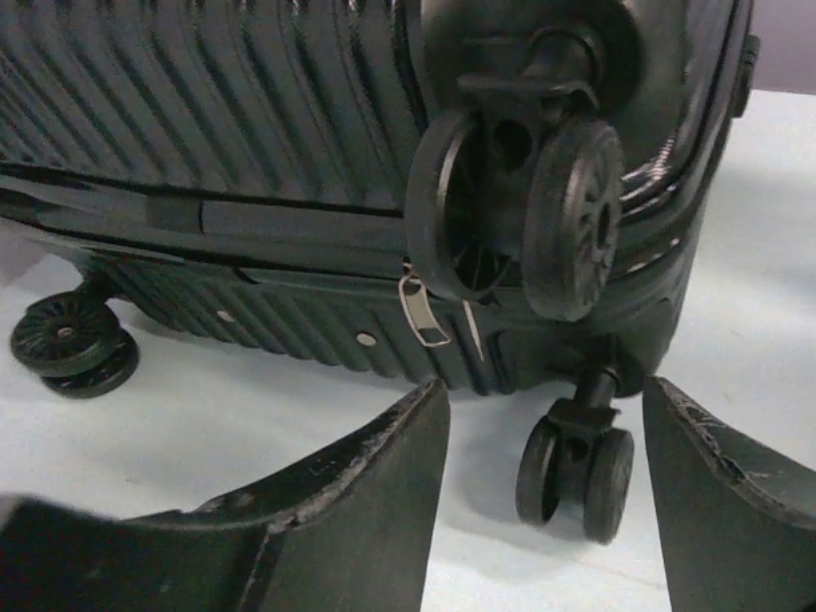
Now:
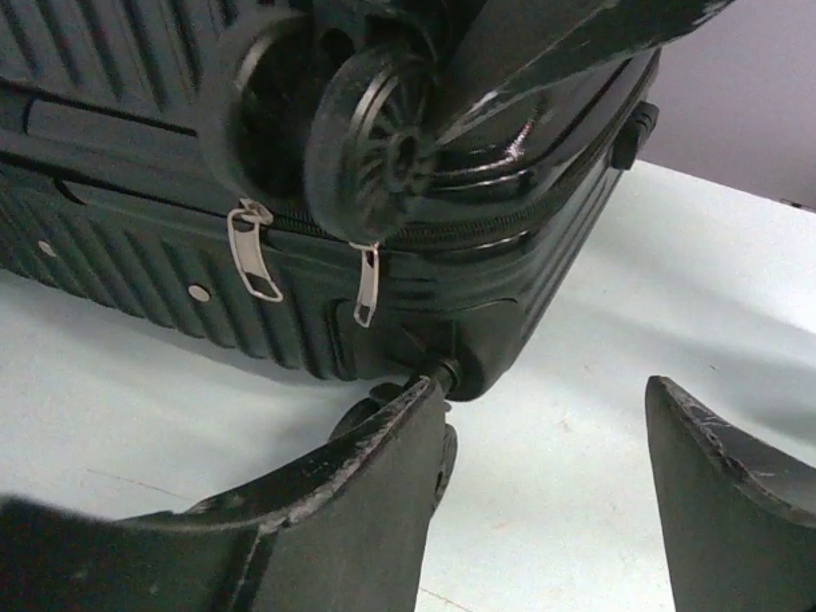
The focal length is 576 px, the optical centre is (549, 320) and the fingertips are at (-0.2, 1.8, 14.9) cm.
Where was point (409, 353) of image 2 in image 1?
[569, 363]
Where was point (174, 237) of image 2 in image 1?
[344, 299]
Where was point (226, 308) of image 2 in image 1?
[392, 347]
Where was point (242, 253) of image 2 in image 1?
[413, 312]
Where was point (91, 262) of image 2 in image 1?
[264, 323]
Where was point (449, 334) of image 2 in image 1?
[609, 345]
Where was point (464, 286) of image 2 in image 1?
[621, 302]
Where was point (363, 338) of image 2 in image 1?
[528, 357]
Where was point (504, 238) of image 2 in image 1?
[655, 254]
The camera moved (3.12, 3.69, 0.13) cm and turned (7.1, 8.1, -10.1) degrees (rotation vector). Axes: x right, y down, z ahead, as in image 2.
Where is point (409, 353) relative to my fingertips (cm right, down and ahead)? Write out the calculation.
Match in image 1: (569, 363)
Lens distortion: small
With the camera's turn undone = (569, 363) rotated by (-7.1, -8.1, 10.1) degrees = (473, 432)
Disparity in y = 432 − 353 = 79 px
Pixels from centre = 432 − 320 = 112 px
Depth = (focal length × move down − pixels from centre × move ahead) ÷ disparity = (576 × 3.69 − 112 × 0.13) ÷ 79 = (2125.44 − 14.56) ÷ 79 = 2110.88 ÷ 79 = 26.7 cm
Right of the camera = (x − centre x) × depth ÷ focal length = (409 − 549) × 26.7 ÷ 576 = -6.5 cm
Down from the camera = (y − centre y) × depth ÷ focal length = (353 − 320) × 26.7 ÷ 576 = 1.5 cm
Offset = (right, down, depth) − fingertips = (-6.5, 1.5, 26.7) − (-0.2, 1.8, 14.9) = (-6.3, -0.3, 11.8) cm
Would the fingertips close on that exact spot? no
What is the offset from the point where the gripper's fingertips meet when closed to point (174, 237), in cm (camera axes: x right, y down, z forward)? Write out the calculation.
Match in image 1: (344, 299)
Lens distortion: small
With the camera's turn undone = (344, 299) rotated by (-7.1, -8.1, 10.1) degrees = (248, 326)
Disparity in y = 326 − 237 = 89 px
Pixels from centre = 326 − 320 = 6 px
Depth = (focal length × move down − pixels from centre × move ahead) ÷ disparity = (576 × 3.69 − 6 × 0.13) ÷ 89 = (2125.44 − 0.78) ÷ 89 = 2124.66 ÷ 89 = 23.9 cm
Right of the camera ≈ -15.7 cm
Down from the camera ≈ -3.5 cm
Offset = (right, down, depth) − fingertips = (-15.7, -3.5, 23.9) − (-0.2, 1.8, 14.9) = (-15.5, -5.3, 9.0) cm
Would the fingertips close on that exact spot? no
